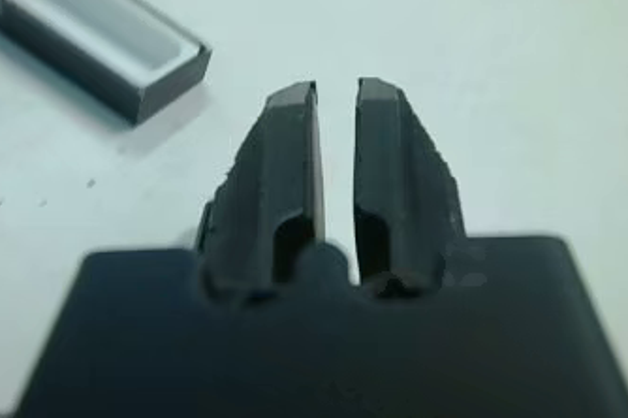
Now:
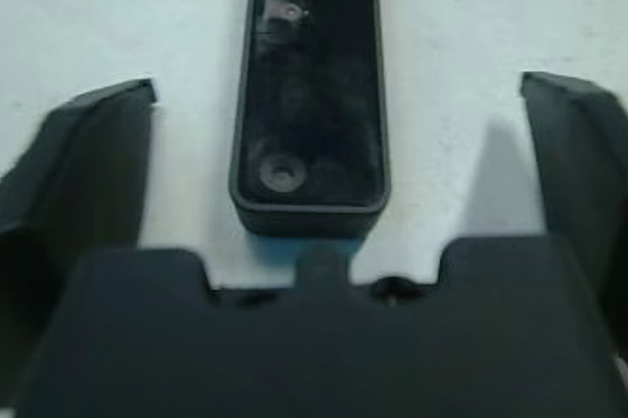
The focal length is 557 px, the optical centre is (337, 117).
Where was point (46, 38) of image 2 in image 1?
[30, 294]
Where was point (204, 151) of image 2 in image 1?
hidden
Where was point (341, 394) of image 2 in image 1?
on the gripper
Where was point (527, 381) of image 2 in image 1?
on the gripper
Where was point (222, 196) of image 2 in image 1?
out of view
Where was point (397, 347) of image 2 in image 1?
on the gripper
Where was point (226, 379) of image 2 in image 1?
on the gripper
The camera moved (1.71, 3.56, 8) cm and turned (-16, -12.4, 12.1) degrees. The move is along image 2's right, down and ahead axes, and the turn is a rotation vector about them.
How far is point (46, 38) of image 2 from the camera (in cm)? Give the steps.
Match in image 1: (30, 294)
Lens distortion: small
With the camera's turn undone = (30, 294) rotated by (16, 12.4, -12.1) degrees = (206, 166)
Shift in x = 206 − 46 = 160 px
Pixels from centre = 206 − 337 = -131 px
Depth = (focal length × move right − pixels from centre × move ahead) / shift = (557 × 1.71 − (-131) × 8) / 160 = (952.47 − (-1048)) / 160 = 2000.47 / 160 = 12.5 cm
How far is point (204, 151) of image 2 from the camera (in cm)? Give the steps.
Match in image 1: hidden, so can't triangulate
Depth by eye ≈ 11.4 cm
